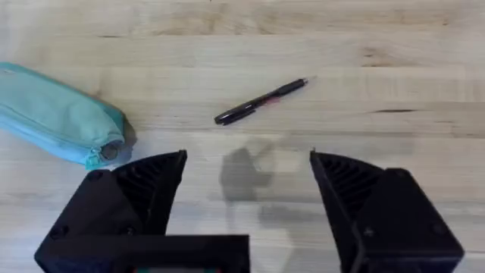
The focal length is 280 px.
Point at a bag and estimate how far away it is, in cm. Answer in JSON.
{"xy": [51, 114], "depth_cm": 32.2}
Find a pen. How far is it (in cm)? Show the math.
Location: (243, 110)
Edges: (215, 123), (308, 80)
Size in the image = √((308 − 215)² + (123 − 80)²) = 102 px
Real size ≈ 13.3 cm
Distance = focal length × real size / size in the image = 280 × 13.3 / 102 = 36.5 cm
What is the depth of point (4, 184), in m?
0.40
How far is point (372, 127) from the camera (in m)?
0.36
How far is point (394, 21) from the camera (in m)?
0.37
